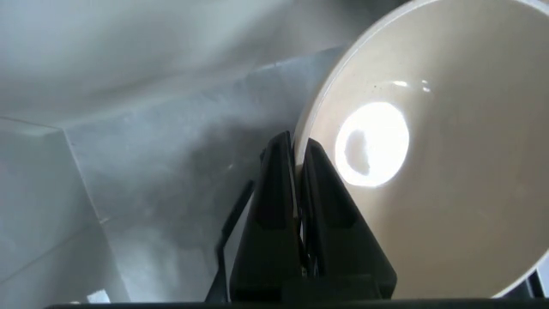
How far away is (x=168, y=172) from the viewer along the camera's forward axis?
26.79 inches

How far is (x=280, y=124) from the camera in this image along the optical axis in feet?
2.509

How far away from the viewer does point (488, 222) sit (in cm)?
16.0

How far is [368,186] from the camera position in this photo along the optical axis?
177 mm

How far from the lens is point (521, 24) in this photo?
4.46 inches

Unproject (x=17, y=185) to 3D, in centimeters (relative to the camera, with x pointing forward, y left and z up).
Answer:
(41.8, 39.0, -4.1)

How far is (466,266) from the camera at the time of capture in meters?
0.158

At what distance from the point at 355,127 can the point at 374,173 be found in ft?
0.112

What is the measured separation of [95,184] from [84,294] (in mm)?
237

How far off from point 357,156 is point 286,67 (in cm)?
63.8

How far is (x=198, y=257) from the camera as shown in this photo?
73.3 centimetres

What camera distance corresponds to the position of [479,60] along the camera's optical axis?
0.137m

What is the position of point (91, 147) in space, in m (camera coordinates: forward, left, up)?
(0.623, 0.412, 0.026)

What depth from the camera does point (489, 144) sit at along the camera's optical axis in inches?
6.28

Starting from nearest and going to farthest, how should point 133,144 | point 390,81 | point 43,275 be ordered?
point 390,81 < point 43,275 < point 133,144

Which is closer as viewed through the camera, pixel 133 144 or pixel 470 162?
pixel 470 162

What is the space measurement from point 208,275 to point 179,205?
21.3 centimetres

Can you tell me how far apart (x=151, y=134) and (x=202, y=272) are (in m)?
0.384

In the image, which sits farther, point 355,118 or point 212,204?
point 212,204

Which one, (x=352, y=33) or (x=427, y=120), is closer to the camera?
(x=427, y=120)

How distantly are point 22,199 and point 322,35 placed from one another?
0.666 m

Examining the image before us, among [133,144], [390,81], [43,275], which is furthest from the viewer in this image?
[133,144]

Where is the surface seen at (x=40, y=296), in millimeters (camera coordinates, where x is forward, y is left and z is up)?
(394, 334, -197)
